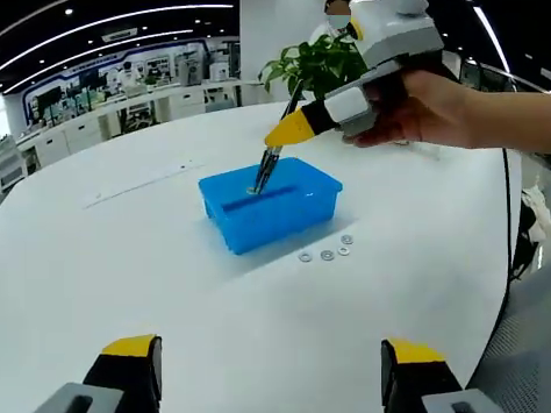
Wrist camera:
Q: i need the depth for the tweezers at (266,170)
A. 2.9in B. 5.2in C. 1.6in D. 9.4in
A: D
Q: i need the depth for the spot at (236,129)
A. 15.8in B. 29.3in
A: B
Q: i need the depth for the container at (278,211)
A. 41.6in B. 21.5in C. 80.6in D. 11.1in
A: D
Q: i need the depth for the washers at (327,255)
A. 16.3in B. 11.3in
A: B
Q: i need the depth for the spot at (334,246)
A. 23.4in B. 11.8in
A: B
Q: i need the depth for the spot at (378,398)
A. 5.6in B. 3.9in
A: A
